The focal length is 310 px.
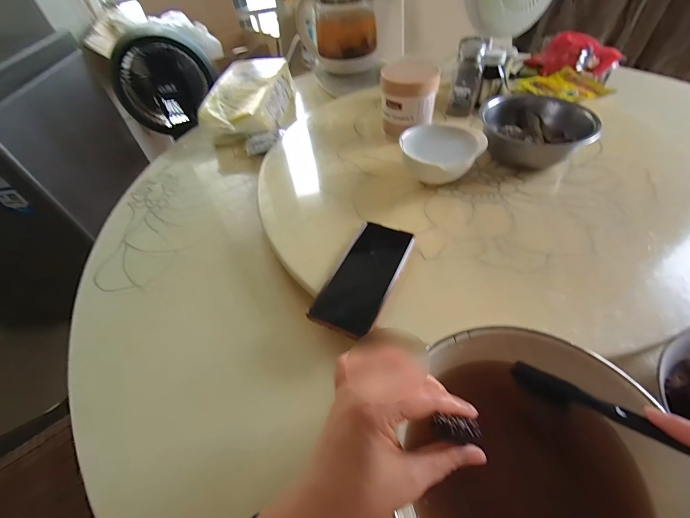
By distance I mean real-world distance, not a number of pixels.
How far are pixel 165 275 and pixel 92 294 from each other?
0.09 meters

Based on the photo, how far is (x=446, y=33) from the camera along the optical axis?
3.252 feet

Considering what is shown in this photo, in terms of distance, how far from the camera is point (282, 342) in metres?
0.42

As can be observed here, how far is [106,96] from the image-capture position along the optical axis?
105.8 centimetres

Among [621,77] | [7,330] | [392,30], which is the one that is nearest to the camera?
[621,77]

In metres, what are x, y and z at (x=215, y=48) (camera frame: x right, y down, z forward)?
(-0.476, -0.773, 1.129)

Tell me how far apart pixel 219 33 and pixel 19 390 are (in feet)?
5.36

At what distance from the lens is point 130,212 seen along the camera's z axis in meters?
0.54

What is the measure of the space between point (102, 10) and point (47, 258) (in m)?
1.08

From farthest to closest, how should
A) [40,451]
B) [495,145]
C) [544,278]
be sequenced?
1. [40,451]
2. [495,145]
3. [544,278]

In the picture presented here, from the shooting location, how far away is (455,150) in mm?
434

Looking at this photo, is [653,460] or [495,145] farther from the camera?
[495,145]

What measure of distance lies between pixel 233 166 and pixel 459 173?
16.91 inches

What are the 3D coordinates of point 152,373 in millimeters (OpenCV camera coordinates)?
(-228, 136, 364)

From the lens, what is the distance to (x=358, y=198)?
46.5cm

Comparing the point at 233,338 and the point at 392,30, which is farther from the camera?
the point at 392,30

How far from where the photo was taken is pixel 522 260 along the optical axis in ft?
1.23

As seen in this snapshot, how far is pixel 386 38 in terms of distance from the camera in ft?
3.29

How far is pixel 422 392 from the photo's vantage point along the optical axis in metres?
0.20

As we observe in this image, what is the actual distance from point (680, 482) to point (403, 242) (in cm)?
29.7

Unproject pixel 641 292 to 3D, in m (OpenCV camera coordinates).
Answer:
(0.322, 0.036, 0.333)

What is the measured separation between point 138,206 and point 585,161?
29.39 inches
